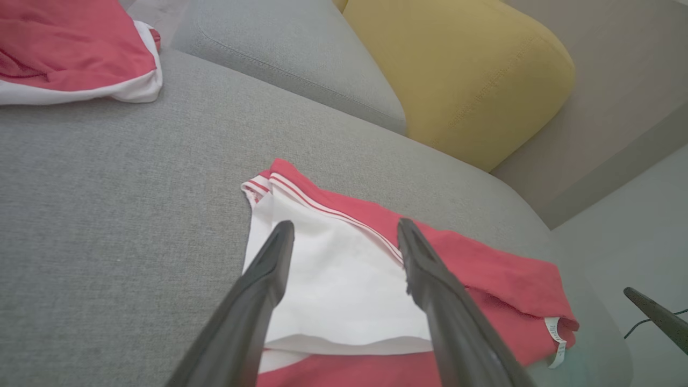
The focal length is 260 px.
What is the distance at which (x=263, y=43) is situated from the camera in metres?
0.510

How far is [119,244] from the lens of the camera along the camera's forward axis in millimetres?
148

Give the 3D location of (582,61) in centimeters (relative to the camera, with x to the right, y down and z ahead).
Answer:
(66.9, -40.5, 70.0)

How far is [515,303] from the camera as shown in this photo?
0.283 m

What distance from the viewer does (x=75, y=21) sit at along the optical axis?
0.228m

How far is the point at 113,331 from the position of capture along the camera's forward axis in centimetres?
12.5

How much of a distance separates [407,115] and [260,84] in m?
0.540

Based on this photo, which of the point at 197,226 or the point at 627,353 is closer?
the point at 197,226

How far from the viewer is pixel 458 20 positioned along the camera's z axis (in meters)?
0.698

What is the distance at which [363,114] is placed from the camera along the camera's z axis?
63.2cm

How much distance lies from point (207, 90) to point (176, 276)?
0.215 m

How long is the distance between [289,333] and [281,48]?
56.2 cm

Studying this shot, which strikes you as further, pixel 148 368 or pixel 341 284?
pixel 341 284

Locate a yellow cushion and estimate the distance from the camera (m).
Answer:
(468, 75), 0.639 m

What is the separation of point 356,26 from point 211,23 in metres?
0.900

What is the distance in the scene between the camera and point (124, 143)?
0.187 metres

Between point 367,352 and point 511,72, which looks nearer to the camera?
point 367,352

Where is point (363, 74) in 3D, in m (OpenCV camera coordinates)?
(0.049, -0.335, 0.672)
